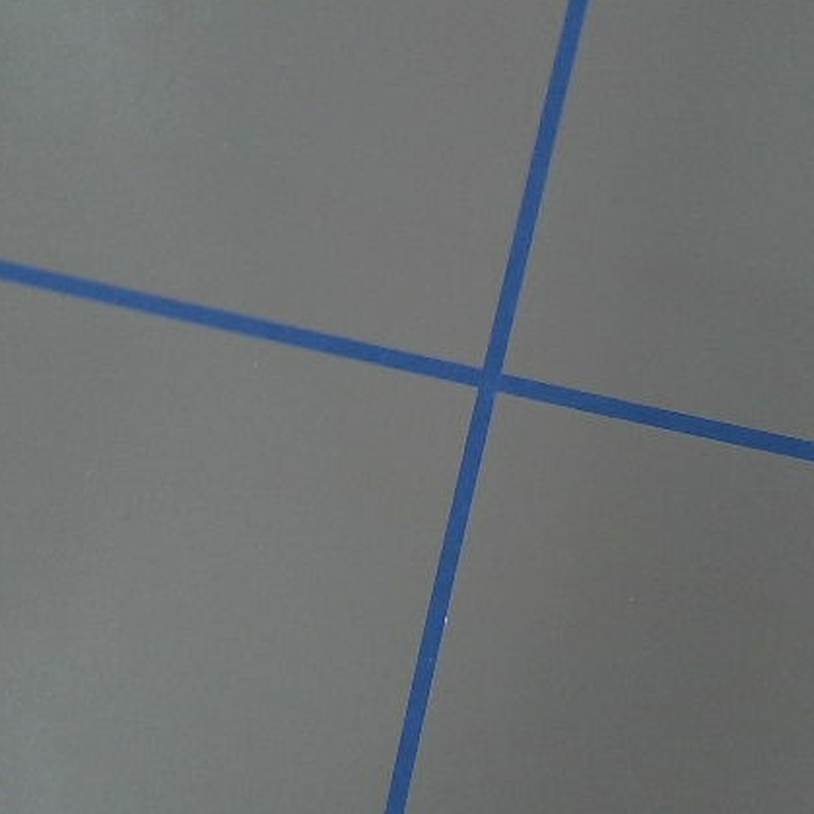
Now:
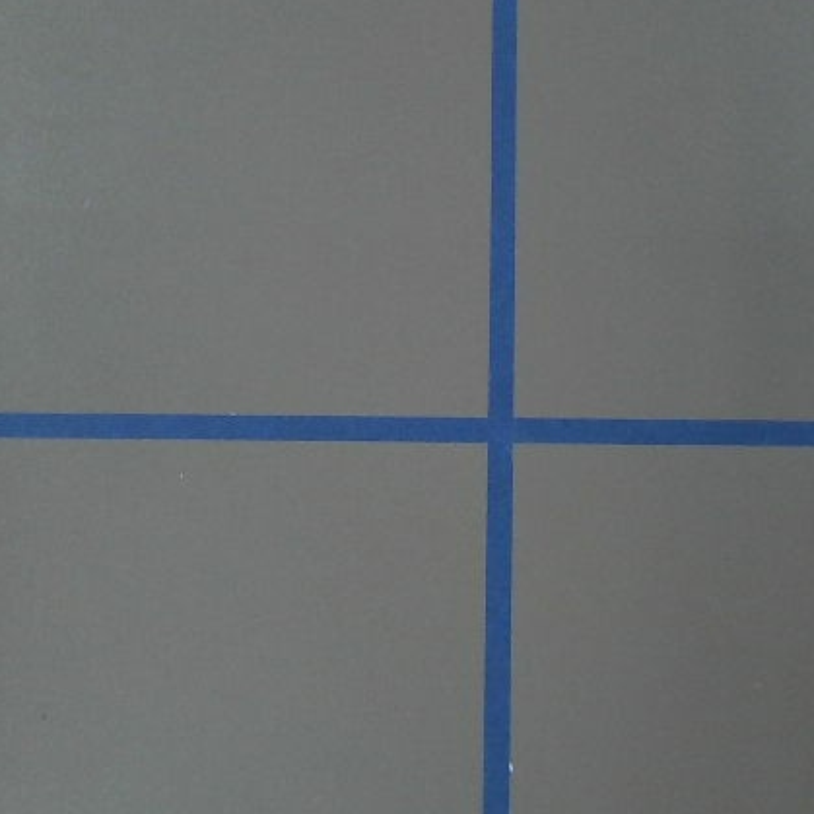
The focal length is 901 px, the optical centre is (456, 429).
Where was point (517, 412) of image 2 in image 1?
[504, 370]
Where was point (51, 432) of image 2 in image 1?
[167, 310]
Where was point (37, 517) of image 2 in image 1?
[146, 370]
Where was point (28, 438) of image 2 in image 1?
[150, 311]
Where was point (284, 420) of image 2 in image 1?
[336, 339]
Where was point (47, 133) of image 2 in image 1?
[204, 85]
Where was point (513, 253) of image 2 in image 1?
[529, 252]
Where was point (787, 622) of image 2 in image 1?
[662, 561]
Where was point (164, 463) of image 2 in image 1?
[244, 351]
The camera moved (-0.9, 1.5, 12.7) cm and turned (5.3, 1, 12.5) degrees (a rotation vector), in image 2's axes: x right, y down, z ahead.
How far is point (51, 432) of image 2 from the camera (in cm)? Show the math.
Same point in image 1: (167, 310)
Lens distortion: small
Corrected for the turn = (167, 310) rotated by (-5.3, -1, -12.5) degrees = (141, 460)
Disparity in x = 141 - 51 = 90 px
Pixels from centre = 141 - 456 = -315 px
Depth = (focal length * move right - pixels from centre * move ahead) / disparity = (901 * (-0.9) - (-315) * 12.7) / 90 = (-810.9 - (-4000.5)) / 90 = 3189.6 / 90 = 35.4 cm
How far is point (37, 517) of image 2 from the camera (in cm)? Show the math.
Same point in image 1: (146, 370)
Lens distortion: small
Corrected for the turn = (146, 370) rotated by (-5.3, -1, -12.5) degrees = (131, 523)
Disparity in x = 131 - 37 = 94 px
Pixels from centre = 131 - 456 = -325 px
Depth = (focal length * move right - pixels from centre * move ahead) / disparity = (901 * (-0.9) - (-325) * 12.7) / 94 = (-810.9 - (-4127.5)) / 94 = 3316.6 / 94 = 35.3 cm
